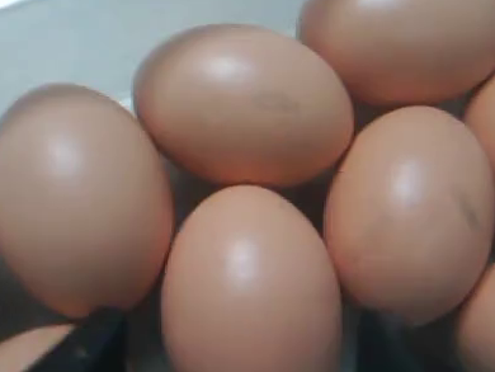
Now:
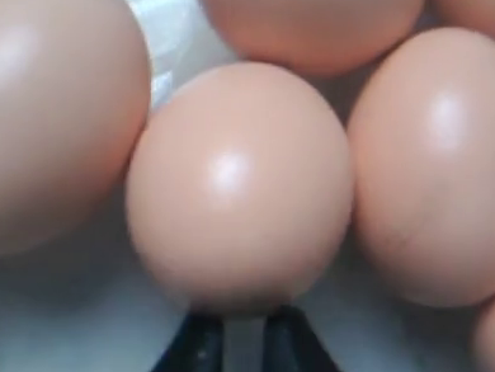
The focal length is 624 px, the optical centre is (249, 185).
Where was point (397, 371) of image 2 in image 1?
out of view
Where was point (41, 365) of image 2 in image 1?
out of view
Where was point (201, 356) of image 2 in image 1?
on the gripper
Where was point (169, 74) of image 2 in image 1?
hidden
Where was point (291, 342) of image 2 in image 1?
on the gripper
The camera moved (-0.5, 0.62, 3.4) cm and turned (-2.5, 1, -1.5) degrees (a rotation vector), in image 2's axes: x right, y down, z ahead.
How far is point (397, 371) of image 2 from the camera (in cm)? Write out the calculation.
In image 1: out of view, so can't triangulate
Estimated depth: about 15.2 cm
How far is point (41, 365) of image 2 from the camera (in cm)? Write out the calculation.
In image 1: out of view, so can't triangulate
Estimated depth: about 13.8 cm
